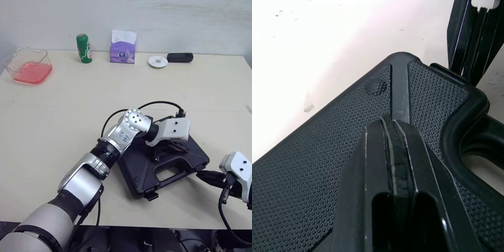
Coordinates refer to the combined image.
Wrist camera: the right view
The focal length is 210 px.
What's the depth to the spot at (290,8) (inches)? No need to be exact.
14in

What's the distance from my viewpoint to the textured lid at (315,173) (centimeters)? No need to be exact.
10cm

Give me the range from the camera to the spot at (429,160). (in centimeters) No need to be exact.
6cm

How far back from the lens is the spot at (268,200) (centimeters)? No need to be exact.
10cm

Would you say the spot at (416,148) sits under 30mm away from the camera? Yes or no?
no

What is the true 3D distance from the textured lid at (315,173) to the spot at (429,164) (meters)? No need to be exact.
0.06m

